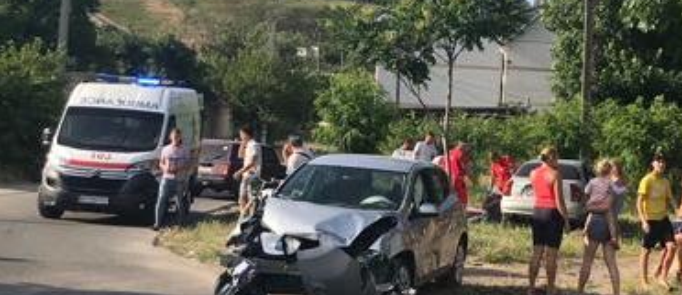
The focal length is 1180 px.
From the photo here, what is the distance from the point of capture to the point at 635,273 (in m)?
15.6

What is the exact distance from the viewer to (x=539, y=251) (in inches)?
486

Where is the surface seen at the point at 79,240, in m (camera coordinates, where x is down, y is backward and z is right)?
(1.30, -16.98, -3.61)

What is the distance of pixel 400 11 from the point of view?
25375 millimetres

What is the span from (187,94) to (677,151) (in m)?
11.2

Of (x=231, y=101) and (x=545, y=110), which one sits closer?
(x=545, y=110)

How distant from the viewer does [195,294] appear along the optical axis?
39.5 ft

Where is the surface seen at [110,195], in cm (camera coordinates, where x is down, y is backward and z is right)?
(75, -1933, -363)

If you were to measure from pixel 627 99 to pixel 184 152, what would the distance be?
24.3 meters

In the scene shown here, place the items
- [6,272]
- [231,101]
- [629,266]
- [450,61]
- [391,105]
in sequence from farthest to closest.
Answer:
[231,101] > [391,105] > [450,61] > [629,266] > [6,272]

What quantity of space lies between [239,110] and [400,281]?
57046mm

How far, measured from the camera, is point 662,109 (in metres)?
27.0

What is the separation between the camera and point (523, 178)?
74.0 feet

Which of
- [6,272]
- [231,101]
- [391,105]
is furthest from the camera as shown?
[231,101]

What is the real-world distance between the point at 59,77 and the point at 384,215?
2607 cm

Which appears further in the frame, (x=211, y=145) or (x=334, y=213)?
(x=211, y=145)

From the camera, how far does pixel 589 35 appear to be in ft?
91.8

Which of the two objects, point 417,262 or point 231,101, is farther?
point 231,101

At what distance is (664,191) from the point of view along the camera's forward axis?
14.4 m

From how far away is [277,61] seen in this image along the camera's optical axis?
67551mm

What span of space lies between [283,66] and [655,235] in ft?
177

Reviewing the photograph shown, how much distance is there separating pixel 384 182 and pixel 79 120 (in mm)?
9834

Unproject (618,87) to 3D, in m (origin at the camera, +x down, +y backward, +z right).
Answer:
(-2.07, -39.84, 9.50)
